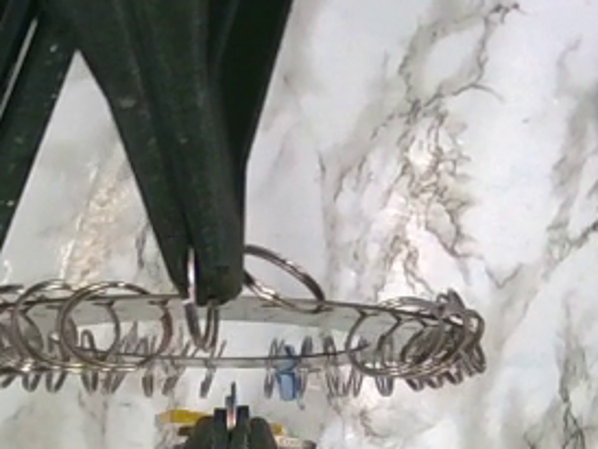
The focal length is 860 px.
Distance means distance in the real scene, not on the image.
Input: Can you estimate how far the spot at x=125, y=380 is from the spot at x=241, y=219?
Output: 28.2 cm.
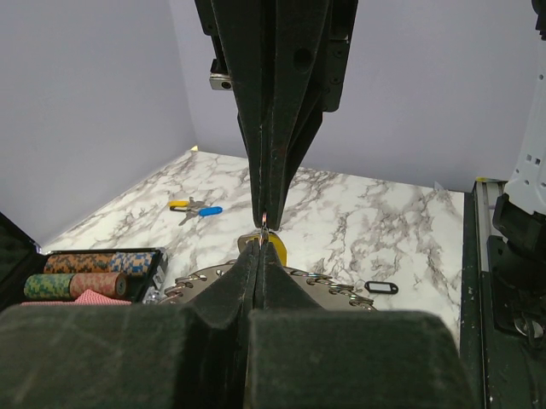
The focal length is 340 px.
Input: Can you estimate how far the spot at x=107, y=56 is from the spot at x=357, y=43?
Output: 51.4 cm.
